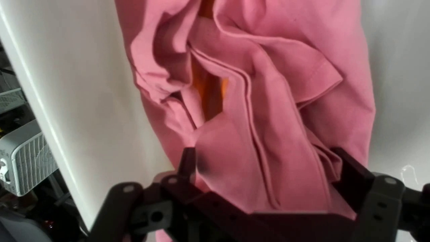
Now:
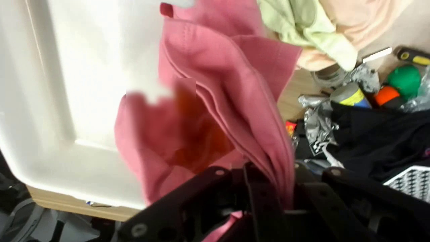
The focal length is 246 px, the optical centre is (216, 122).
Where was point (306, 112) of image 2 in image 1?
out of view
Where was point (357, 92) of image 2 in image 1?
out of view
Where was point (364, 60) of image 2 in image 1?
out of view
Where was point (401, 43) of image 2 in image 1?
out of view
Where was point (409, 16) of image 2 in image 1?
out of view
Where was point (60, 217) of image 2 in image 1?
out of view
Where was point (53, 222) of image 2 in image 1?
out of view
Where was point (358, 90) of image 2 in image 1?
out of view
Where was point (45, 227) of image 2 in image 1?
out of view
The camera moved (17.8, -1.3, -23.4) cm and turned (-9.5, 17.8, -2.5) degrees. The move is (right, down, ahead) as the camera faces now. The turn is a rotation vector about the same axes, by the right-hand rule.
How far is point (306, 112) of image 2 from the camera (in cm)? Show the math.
In image 1: out of view, so can't triangulate
Depth by eye ≈ 69.8 cm
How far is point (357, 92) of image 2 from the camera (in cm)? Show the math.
In image 1: out of view, so can't triangulate
Depth by eye ≈ 60.6 cm
